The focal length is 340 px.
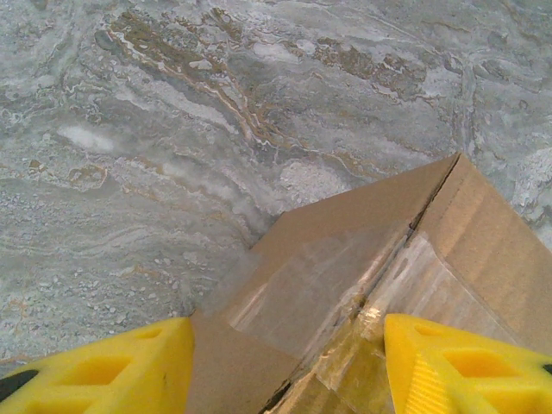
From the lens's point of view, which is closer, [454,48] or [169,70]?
[169,70]

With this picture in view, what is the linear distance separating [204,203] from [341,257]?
0.143 m

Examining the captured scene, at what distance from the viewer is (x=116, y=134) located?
227 mm

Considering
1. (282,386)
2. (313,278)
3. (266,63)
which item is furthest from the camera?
(266,63)

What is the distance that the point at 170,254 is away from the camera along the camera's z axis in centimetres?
22.9

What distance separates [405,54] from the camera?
1.070 ft

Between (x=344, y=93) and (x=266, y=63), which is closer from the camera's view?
(x=266, y=63)

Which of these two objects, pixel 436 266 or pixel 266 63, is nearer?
pixel 436 266

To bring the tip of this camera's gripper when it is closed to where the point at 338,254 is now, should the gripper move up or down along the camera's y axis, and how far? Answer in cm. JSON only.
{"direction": "up", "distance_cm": 1.8}

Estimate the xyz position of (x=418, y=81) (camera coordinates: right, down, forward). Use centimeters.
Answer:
(13.5, -12.3, 32.7)

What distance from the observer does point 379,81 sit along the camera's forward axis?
0.310 m

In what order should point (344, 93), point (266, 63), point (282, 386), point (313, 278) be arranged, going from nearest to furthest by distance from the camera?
point (282, 386), point (313, 278), point (266, 63), point (344, 93)

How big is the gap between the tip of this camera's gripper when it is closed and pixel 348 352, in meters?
0.018

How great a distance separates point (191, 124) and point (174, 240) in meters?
0.084

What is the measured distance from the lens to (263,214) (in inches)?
10.07

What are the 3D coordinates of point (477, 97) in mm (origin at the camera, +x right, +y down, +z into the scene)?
(207, -115, 353)

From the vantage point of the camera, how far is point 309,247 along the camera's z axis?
15.8cm

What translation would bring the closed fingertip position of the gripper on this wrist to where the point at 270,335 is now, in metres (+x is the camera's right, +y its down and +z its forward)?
(-0.005, 0.011, 0.030)

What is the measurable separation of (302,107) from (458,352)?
239 mm

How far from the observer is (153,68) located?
241mm

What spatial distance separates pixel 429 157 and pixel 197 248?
0.228m

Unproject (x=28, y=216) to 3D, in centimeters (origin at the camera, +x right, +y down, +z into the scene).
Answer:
(-15.3, 0.6, 20.4)

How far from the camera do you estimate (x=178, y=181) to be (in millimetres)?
237

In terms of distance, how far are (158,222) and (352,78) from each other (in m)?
0.205

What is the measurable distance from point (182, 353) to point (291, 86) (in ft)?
0.783

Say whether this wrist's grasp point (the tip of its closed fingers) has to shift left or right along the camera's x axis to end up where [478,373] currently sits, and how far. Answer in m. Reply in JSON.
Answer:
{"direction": "right", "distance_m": 0.040}

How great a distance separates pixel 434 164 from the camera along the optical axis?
0.397 ft
